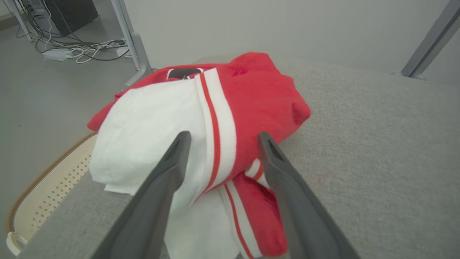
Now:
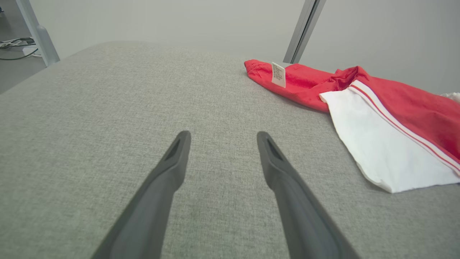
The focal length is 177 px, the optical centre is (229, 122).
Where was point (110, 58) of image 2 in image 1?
hidden
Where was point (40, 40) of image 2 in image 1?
[133, 45]
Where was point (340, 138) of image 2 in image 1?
out of view
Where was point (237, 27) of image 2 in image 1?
[346, 26]
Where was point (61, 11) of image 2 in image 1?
[154, 17]
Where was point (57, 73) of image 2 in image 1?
hidden
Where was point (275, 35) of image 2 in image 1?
[398, 35]
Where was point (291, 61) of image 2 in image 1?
[412, 67]
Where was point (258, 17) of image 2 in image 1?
[378, 13]
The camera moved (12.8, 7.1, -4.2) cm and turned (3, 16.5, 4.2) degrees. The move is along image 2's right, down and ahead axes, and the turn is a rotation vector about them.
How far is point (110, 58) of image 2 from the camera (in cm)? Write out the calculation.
In image 1: hidden, so can't triangulate
Depth ≈ 29.0 cm
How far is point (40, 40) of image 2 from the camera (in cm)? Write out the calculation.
In image 1: (133, 45)
Lens distortion: too large to triangulate
Depth ≈ 71.8 cm
